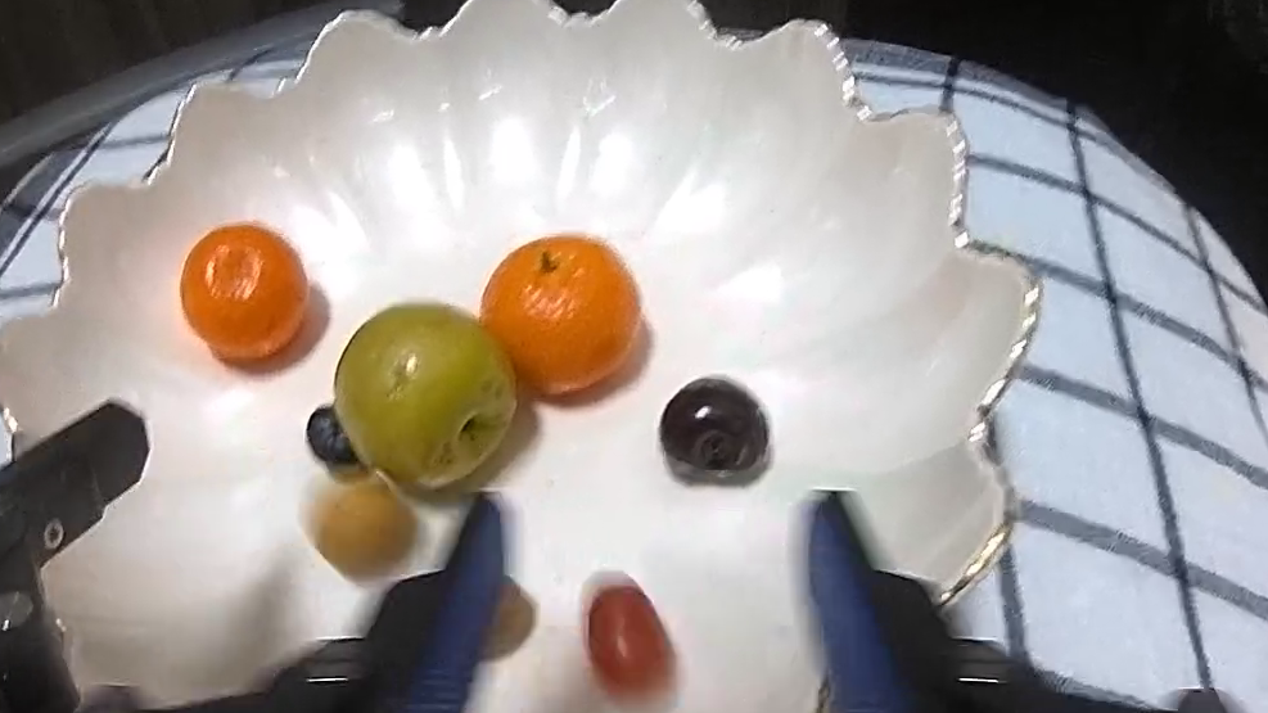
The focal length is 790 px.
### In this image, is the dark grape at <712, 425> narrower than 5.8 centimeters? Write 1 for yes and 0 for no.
1

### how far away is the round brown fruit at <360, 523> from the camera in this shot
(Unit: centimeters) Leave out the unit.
17.8

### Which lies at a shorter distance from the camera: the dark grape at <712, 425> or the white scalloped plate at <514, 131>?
dark grape

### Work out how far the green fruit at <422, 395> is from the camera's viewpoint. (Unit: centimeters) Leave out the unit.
18.4

